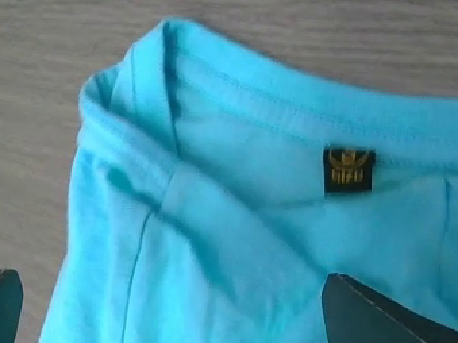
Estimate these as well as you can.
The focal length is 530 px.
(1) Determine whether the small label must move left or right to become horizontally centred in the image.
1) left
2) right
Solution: 1
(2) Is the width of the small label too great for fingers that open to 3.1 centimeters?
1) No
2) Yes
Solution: 1
